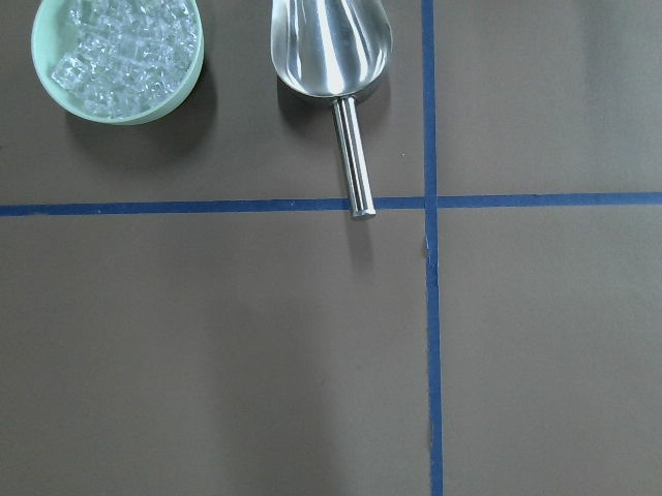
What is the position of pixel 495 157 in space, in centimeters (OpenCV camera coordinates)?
(13.8, -7.5, 40.4)

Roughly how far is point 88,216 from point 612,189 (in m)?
0.449

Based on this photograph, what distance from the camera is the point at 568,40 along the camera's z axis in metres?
0.407

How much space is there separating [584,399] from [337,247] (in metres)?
0.237

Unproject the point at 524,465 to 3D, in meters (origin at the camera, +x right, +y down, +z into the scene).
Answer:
(0.157, 0.179, 0.389)

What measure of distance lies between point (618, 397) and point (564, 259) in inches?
4.69

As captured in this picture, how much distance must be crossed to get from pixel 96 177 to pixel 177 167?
0.073 meters

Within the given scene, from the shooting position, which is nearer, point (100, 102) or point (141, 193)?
point (100, 102)

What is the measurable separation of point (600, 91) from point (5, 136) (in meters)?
0.521

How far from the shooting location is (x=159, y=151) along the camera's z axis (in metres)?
0.420

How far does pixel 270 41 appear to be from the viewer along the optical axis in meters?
0.383

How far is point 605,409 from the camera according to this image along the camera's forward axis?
0.388 metres

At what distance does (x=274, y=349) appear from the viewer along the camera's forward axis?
0.404m

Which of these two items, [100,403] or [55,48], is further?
[100,403]

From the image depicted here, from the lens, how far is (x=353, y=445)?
15.61 inches

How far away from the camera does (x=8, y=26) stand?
434 millimetres

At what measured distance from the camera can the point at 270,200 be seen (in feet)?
1.353

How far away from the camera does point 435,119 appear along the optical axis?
40.9cm

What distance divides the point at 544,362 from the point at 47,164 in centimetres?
46.0

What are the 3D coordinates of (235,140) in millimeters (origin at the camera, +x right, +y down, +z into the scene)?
(-84, -93, 417)
